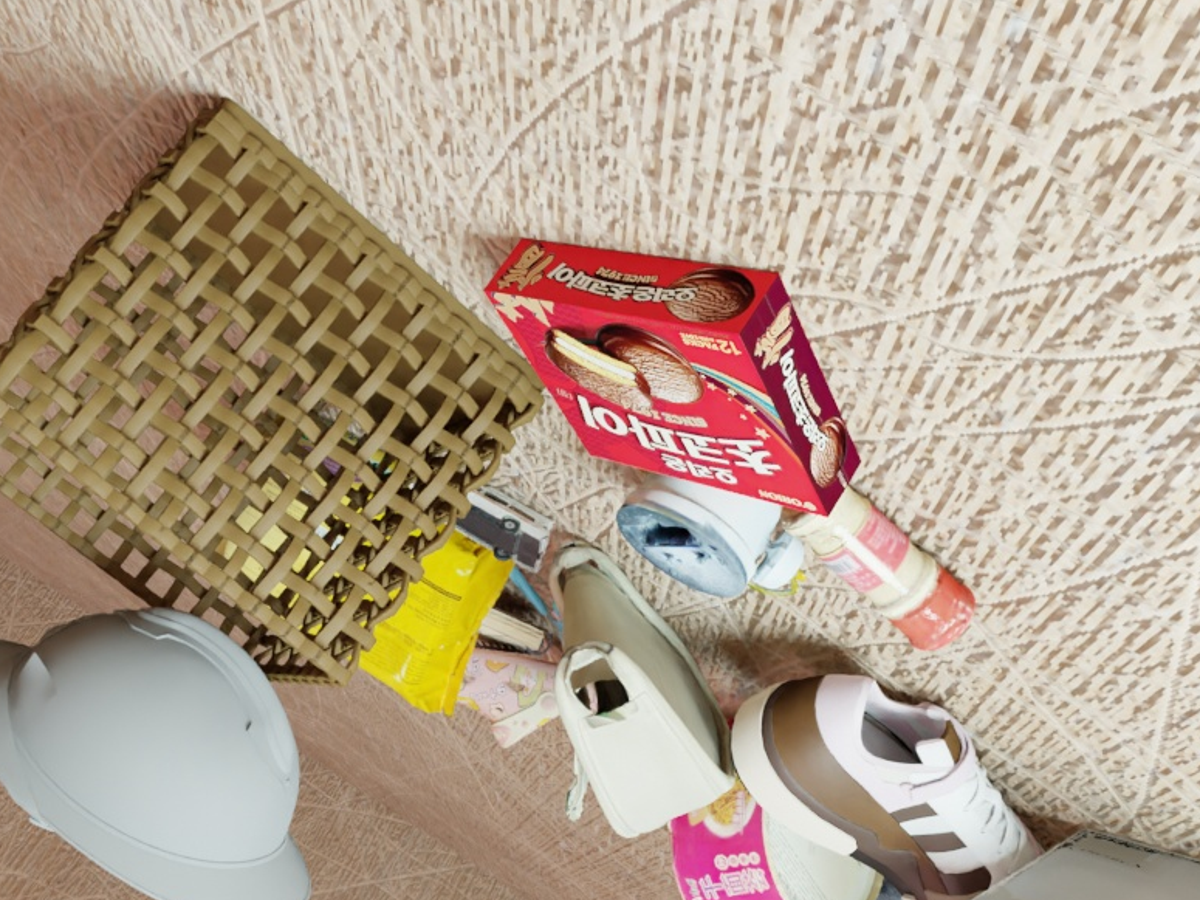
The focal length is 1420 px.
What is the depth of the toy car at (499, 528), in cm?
102.4
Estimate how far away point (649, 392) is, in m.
0.681
